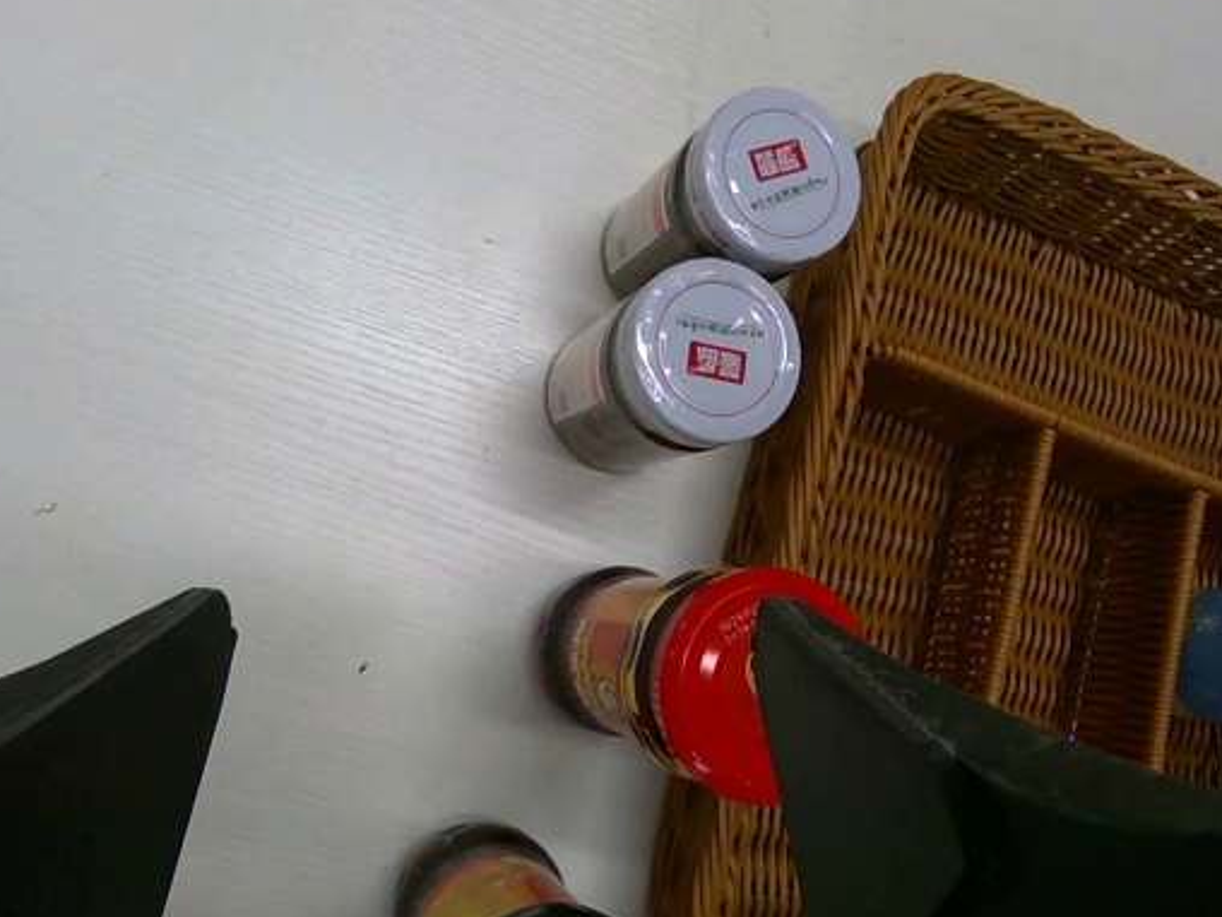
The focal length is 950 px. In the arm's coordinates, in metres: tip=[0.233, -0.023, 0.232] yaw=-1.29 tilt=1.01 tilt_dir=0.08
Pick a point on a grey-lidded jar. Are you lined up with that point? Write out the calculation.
Grey-lidded jar: at (691, 367)
Going straight down, the gripper lands at: (338, 608)
Error right in the image ≈ 0.099 m
Error up in the image ≈ 0.077 m
Image right, in the arm's axes = (cos(yaw), sin(yaw)) = (cos(-1.29), sin(-1.29)) = (0.277, -0.961)
Image up, in the arm's axes = (-sin(yaw), cos(yaw)) = (0.961, 0.277)
Move = error right × image right + error up × image up = 0.099 × (0.277, -0.961) + 0.077 × (0.961, 0.277) = (0.101, -0.074) m
Goal = tip + move = (0.233, -0.023) + (0.101, -0.074) = (0.334, -0.097) m
Length of the move = √(0.101² + (-0.074)²) = 0.125 m
Lined up (within 0.02 m)? 0.125 ≥ 0.02, so no
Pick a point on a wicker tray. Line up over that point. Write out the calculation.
Wicker tray: at (1045, 434)
Going straight down, the gripper lands at: (338, 608)
Error right in the image ≈ 0.276 m
Error up in the image ≈ 0.070 m
Image right, in the arm's axes = (cos(yaw), sin(yaw)) = (cos(-1.29), sin(-1.29)) = (0.277, -0.961)
Image up, in the arm's axes = (-sin(yaw), cos(yaw)) = (0.961, 0.277)
Move = error right × image right + error up × image up = 0.276 × (0.277, -0.961) + 0.070 × (0.961, 0.277) = (0.144, -0.246) m
Goal = tip + move = (0.233, -0.023) + (0.144, -0.246) = (0.377, -0.269) m
Length of the move = √(0.144² + (-0.246)²) = 0.285 m
Lined up already (within 0.02 m)? 0.285 ≥ 0.02, so no
